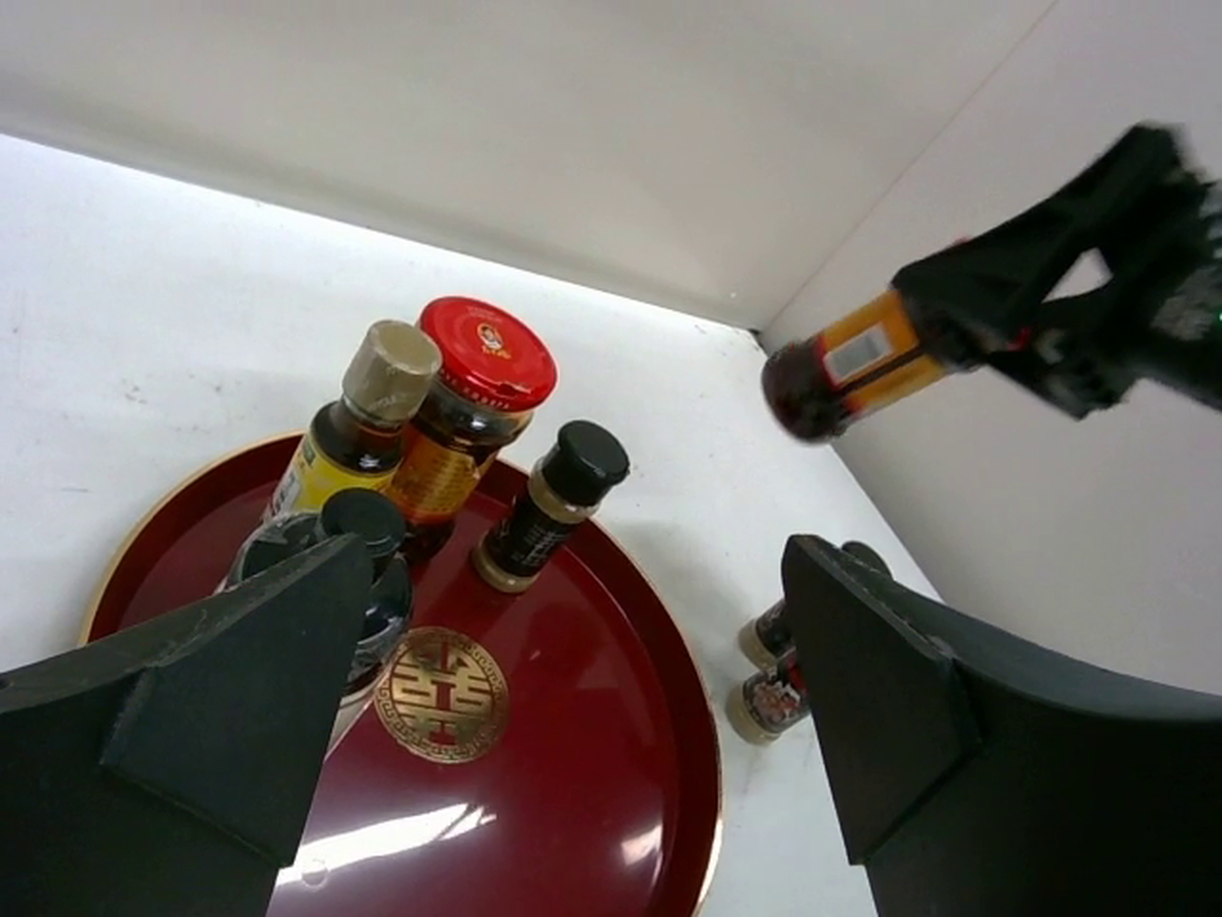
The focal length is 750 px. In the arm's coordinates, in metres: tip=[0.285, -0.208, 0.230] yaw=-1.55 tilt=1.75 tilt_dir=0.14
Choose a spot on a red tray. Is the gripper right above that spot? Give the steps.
Red tray: at (527, 765)
Going straight down, the gripper lands at: (264, 913)
Offset right in the picture ≈ 0.097 m
Offset up in the picture ≈ 0.085 m
Picture right, in the arm's axes = (cos(yaw), sin(yaw)) = (cos(-1.55), sin(-1.55)) = (0.021, -1.000)
Picture up, in the arm's axes = (-sin(yaw), cos(yaw)) = (1.000, 0.021)
Move = offset right × picture right + offset up × picture up = 0.097 × (0.021, -1.000) + 0.085 × (1.000, 0.021) = (0.087, -0.095) m
New position = tip + move = (0.285, -0.208) + (0.087, -0.095) = (0.372, -0.303) m
Length of the move = √(0.087² + (-0.095)²) = 0.129 m
Lined up (within 0.02 m)? 0.129 ≥ 0.02, so no
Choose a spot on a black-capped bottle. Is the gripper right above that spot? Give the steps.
Black-capped bottle: at (583, 467)
Going straight down, the gripper lands at: (264, 913)
Offset right in the picture ≈ 0.060 m
Offset up in the picture ≈ 0.175 m
Picture right, in the arm's axes = (cos(yaw), sin(yaw)) = (cos(-1.55), sin(-1.55)) = (0.021, -1.000)
Picture up, in the arm's axes = (-sin(yaw), cos(yaw)) = (1.000, 0.021)
Move = offset right × picture right + offset up × picture up = 0.060 × (0.021, -1.000) + 0.175 × (1.000, 0.021) = (0.176, -0.056) m
New position = tip + move = (0.285, -0.208) + (0.176, -0.056) = (0.461, -0.264) m
Length of the move = √(0.176² + (-0.056)²) = 0.185 m
Lined up (within 0.02 m)? 0.185 ≥ 0.02, so no
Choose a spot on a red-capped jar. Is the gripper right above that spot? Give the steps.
Red-capped jar: at (499, 371)
Going straight down, the gripper lands at: (264, 913)
Offset right in the picture ≈ -0.001 m
Offset up in the picture ≈ 0.166 m
Picture right, in the arm's axes = (cos(yaw), sin(yaw)) = (cos(-1.55), sin(-1.55)) = (0.021, -1.000)
Picture up, in the arm's axes = (-sin(yaw), cos(yaw)) = (1.000, 0.021)
Move = offset right × picture right + offset up × picture up = -0.001 × (0.021, -1.000) + 0.166 × (1.000, 0.021) = (0.166, 0.004) m
New position = tip + move = (0.285, -0.208) + (0.166, 0.004) = (0.451, -0.204) m
Length of the move = √(0.166² + 0.004²) = 0.166 m
Lined up (within 0.02 m)? 0.166 ≥ 0.02, so no
